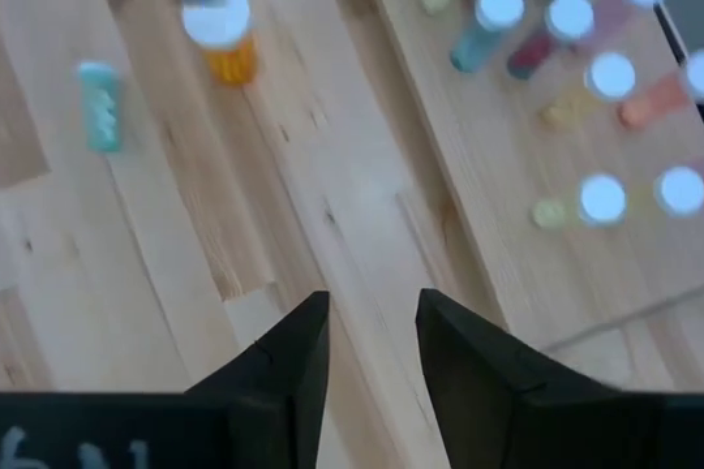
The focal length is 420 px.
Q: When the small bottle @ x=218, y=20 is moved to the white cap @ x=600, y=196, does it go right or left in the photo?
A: right
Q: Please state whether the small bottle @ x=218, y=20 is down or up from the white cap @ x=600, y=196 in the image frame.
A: up
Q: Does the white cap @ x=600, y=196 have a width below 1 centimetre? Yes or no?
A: no
